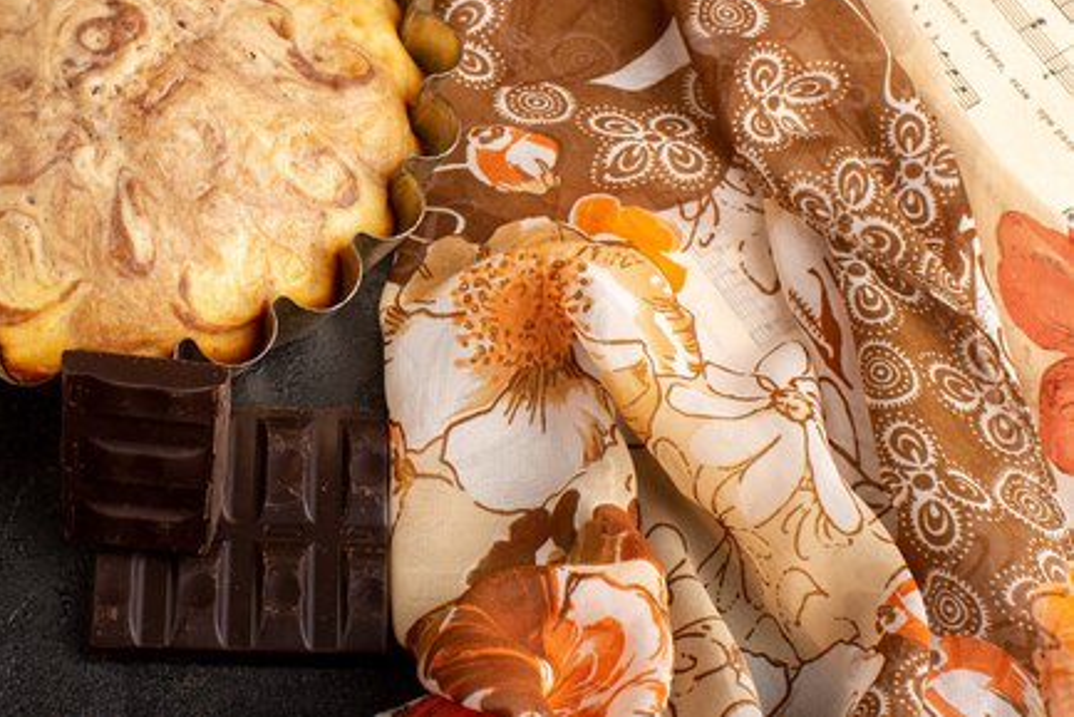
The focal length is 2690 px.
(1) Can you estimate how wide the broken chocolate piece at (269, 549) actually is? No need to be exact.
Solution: 11 cm
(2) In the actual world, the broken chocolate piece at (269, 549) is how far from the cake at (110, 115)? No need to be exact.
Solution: 15 cm
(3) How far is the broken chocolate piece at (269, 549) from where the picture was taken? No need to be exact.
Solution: 86 cm
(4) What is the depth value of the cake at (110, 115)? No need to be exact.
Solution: 83 cm
